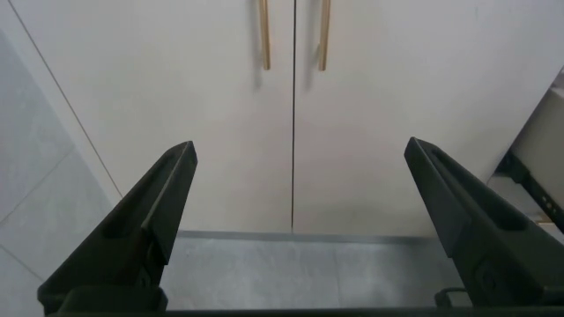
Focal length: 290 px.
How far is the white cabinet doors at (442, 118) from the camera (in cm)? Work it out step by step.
Actual size ≈ 39.7 cm
Edge pixels: (295, 118), (528, 118)
Apparent size = 528 − 295 = 233 px
Depth = focal length × actual size ÷ apparent size = 290 × 39.7 ÷ 233 = 49.4 cm
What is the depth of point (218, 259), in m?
0.835
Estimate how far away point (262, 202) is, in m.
0.661
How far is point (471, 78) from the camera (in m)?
0.436
